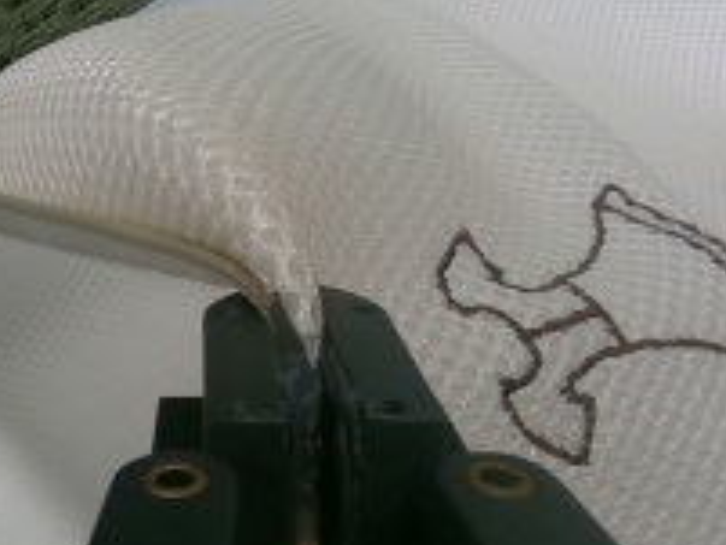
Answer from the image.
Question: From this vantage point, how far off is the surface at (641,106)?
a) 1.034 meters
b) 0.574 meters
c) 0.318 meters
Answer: c

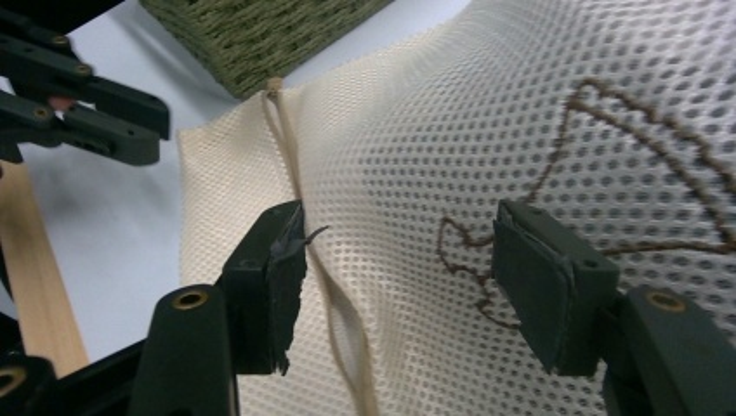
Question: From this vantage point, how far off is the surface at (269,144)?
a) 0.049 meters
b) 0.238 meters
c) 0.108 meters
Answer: b

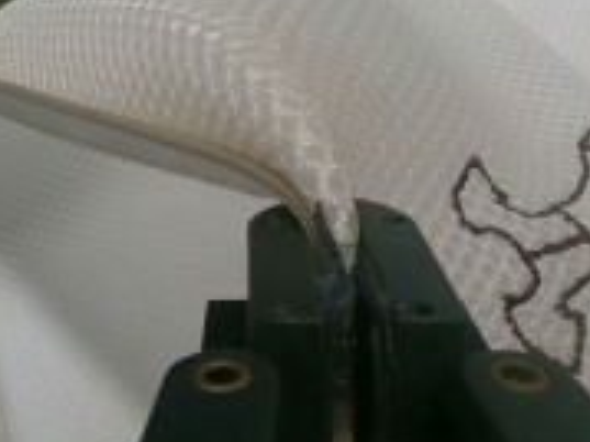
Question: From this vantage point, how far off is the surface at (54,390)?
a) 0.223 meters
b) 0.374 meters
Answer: a

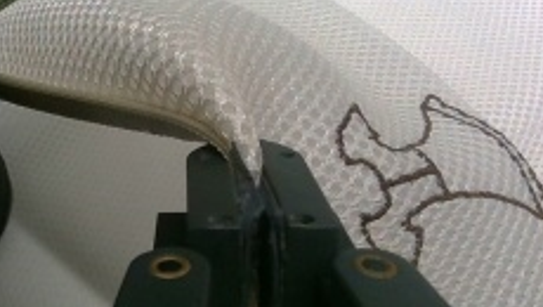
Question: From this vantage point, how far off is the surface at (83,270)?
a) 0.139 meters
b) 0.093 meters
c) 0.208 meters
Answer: c

